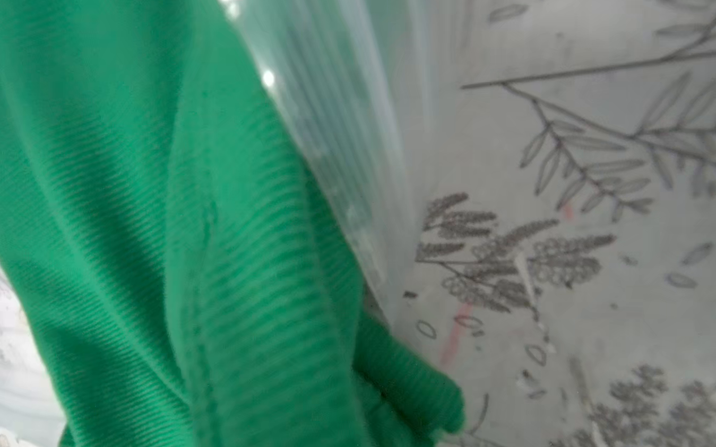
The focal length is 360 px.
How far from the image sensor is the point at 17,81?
0.269ft

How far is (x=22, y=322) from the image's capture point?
13.4cm

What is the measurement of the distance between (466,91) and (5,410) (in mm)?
242

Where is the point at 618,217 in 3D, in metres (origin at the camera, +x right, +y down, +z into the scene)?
(0.053, -0.001, 0.085)

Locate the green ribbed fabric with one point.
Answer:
[152,260]

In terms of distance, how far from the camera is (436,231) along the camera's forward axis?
93 mm

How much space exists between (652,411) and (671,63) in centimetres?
6.8

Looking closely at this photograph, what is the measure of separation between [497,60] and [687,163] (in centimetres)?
4.0

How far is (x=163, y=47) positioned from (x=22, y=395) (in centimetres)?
17.8

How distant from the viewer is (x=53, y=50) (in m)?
0.08

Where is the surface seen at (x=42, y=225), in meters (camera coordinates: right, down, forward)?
(-0.093, 0.000, 0.092)

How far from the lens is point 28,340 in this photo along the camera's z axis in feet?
0.45

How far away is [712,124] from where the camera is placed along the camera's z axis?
0.261 feet

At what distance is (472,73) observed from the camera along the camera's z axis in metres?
0.09

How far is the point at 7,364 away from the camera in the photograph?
143 millimetres
